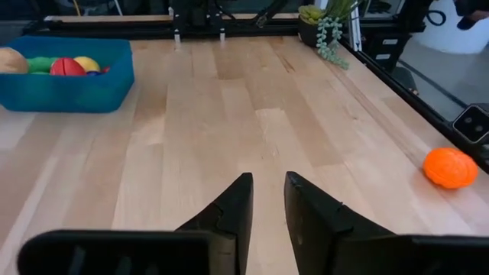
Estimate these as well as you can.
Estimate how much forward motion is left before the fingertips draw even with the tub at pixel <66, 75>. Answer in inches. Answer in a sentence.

Along the gripper's pointing direction, the tub at pixel <66, 75> lies ahead of the fingertips by 9.5 in.

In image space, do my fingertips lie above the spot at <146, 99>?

No.

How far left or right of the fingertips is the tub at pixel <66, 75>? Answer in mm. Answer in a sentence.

Centering the tool tip on the tub at pixel <66, 75> calls for a sideways translation of 254 mm to the left.

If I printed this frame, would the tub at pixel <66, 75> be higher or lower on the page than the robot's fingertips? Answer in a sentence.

The tub at pixel <66, 75> is higher in the frame.

